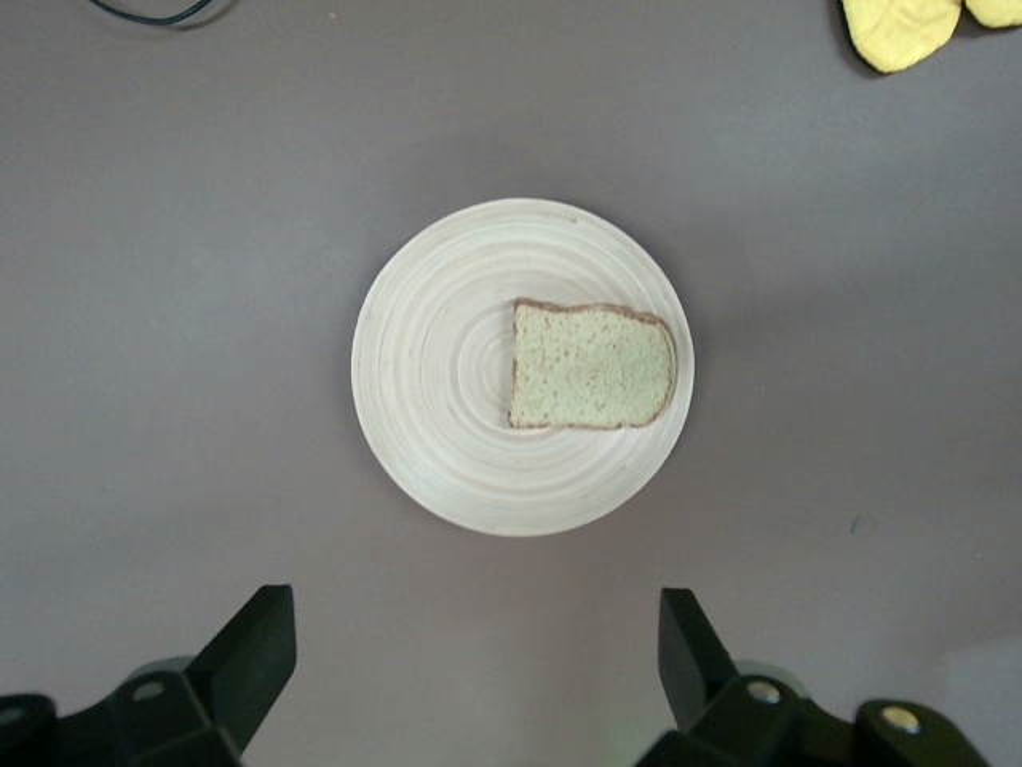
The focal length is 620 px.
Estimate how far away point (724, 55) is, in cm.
53.3
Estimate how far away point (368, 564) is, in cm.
63.1
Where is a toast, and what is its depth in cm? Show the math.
Pixel: (591, 365)
Edge pixels: (514, 363), (675, 371)
Span in pixels = sqrt((675 - 514)^2 + (371 - 363)^2) = 161 px
Actual span ≈ 14.2 cm
Distance from the camera = focal length * actual span / span in pixels = 620 * 14.2 / 161 = 54.7 cm
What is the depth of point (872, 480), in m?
0.622
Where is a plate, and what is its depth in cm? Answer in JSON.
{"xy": [433, 385], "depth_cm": 57.4}
